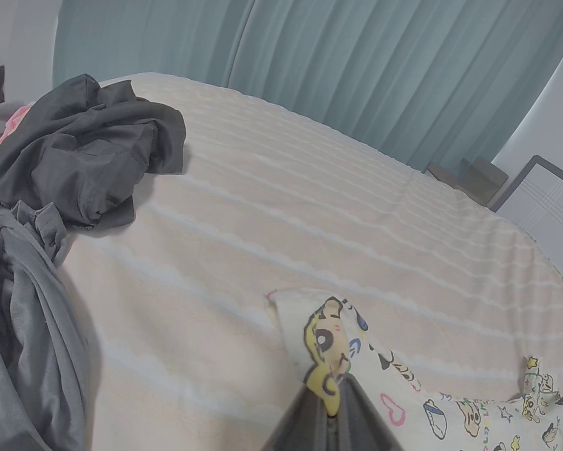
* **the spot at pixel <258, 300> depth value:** 8 inches
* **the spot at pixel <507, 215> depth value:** 31 inches
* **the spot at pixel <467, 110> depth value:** 38 inches
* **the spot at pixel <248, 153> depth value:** 17 inches
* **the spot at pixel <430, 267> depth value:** 12 inches
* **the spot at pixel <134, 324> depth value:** 6 inches
